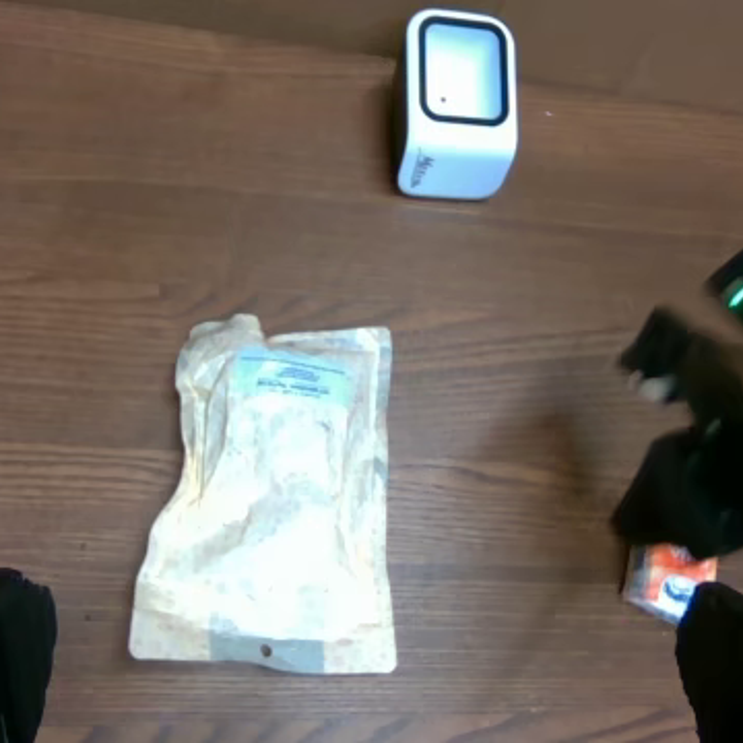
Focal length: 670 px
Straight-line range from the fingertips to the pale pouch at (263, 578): 32.0 centimetres.
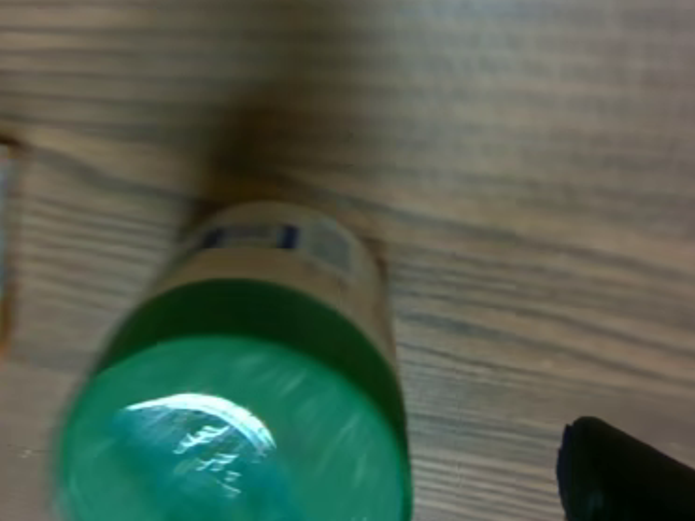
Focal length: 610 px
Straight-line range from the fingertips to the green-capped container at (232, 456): 0.8 centimetres.
